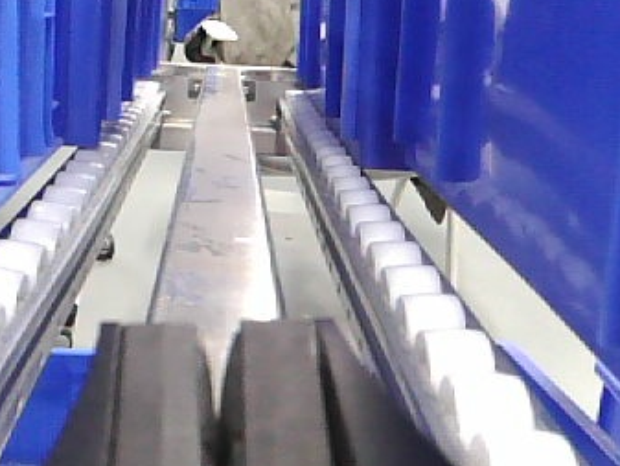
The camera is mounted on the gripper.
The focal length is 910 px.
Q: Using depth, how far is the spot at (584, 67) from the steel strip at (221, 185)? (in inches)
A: 11.4 in
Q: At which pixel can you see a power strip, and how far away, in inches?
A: not in view
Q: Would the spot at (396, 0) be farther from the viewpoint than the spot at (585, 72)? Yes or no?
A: yes
